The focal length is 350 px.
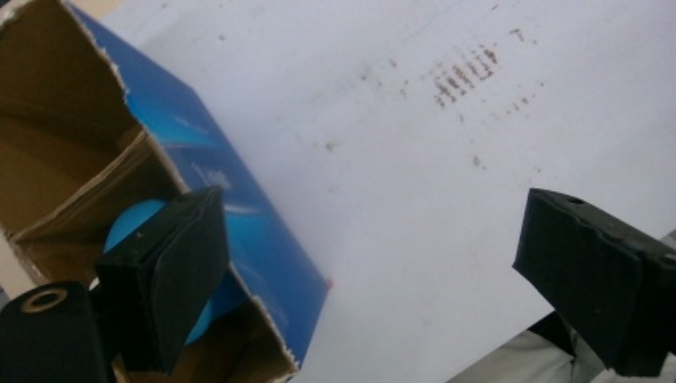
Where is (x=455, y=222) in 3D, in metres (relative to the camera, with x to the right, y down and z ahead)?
(0.114, 0.030, 0.337)

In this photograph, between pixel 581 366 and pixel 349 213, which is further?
pixel 581 366

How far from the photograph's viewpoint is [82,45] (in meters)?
0.24

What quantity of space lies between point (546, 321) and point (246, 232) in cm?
53.6

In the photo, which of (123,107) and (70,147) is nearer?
(70,147)

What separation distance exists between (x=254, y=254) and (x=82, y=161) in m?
0.18

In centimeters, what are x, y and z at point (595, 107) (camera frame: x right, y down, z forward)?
(24.8, -8.1, 33.1)

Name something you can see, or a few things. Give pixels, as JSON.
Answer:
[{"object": "blue ball", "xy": [131, 229]}]

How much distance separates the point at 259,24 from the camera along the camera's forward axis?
0.35m

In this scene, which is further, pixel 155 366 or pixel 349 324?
pixel 349 324

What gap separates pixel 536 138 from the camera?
0.33 meters

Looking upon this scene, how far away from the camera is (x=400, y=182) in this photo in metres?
0.34

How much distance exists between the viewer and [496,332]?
336 mm

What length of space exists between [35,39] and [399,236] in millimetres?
310

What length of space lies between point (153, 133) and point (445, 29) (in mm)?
283

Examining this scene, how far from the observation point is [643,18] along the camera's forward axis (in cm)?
32.9

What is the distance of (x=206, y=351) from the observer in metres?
0.27

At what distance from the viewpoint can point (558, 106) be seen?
33.2 centimetres
